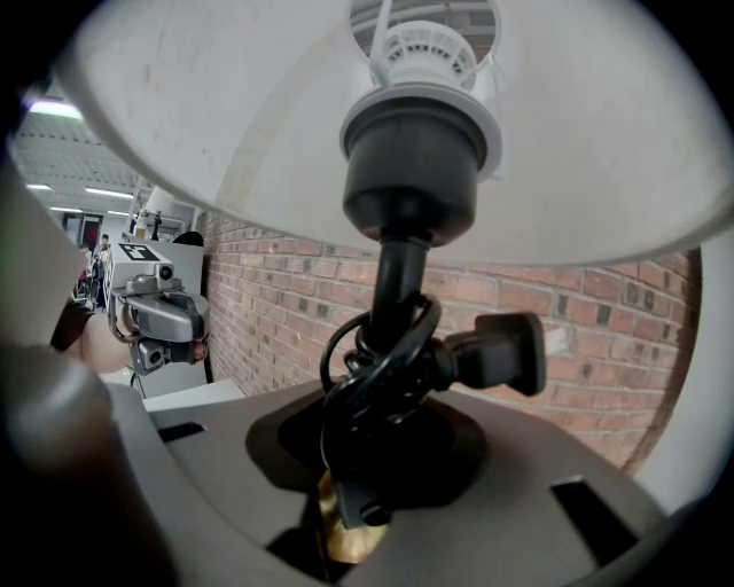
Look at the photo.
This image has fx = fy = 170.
A straight line from the surface at <317, 306> to the surface at <341, 288> would be 99 mm long.
The photo places the surface at <287, 337> at a depth of 545 mm.
From where the picture was taken, the surface at <442, 291> is about 334 mm away.
Along the camera's viewing axis, the surface at <317, 306> is 480 mm out.
The distance from the surface at <287, 337> to the surface at <249, 259> is 407 mm.
